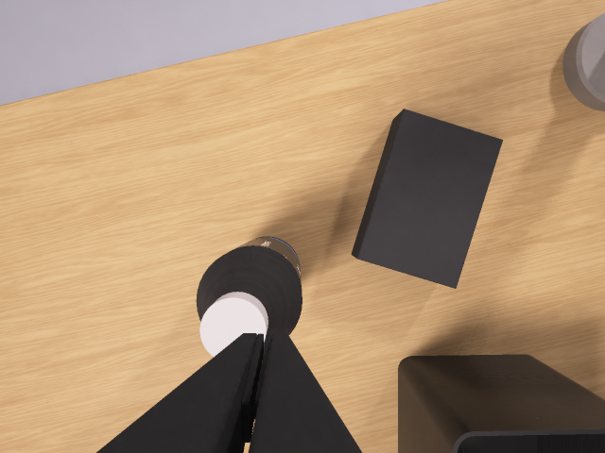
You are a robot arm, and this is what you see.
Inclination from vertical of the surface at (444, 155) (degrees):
90
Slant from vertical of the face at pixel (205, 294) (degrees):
27
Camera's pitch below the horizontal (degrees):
88
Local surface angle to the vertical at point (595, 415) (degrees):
0
